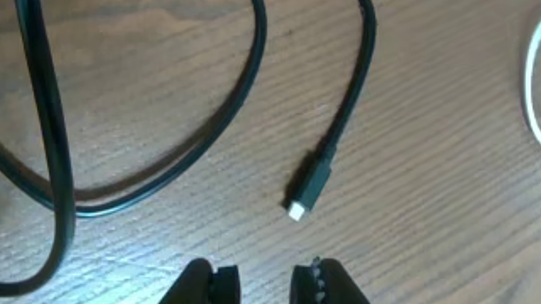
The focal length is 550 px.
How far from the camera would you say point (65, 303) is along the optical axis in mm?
201

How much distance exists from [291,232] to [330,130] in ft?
0.155

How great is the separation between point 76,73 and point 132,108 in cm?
2.4

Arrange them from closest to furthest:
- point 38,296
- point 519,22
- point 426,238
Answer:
point 38,296
point 426,238
point 519,22

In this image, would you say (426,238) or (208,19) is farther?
(426,238)

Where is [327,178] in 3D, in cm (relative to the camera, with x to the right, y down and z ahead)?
(2.4, 1.1, 24.0)

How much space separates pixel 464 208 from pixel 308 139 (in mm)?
94

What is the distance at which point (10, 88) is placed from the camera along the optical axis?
19.2cm

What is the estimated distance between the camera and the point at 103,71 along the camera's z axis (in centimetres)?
20.5

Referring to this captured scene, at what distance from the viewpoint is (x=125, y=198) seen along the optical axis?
0.664ft

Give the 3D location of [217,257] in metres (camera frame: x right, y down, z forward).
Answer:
(-0.021, 0.042, 0.225)

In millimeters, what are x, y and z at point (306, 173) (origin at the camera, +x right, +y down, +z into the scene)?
(16, 9, 241)

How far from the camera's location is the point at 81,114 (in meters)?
0.202

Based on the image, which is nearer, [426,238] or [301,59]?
[301,59]

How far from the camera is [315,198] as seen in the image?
237 millimetres

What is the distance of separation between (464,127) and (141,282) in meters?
0.172

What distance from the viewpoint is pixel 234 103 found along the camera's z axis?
224 mm

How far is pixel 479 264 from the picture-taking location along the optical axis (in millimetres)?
283

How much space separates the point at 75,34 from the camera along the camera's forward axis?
20.0 cm

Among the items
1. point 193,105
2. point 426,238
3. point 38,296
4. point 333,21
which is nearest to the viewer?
point 38,296

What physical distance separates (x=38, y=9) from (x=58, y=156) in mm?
54

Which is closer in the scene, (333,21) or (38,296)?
(38,296)

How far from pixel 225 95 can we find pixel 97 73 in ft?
0.169
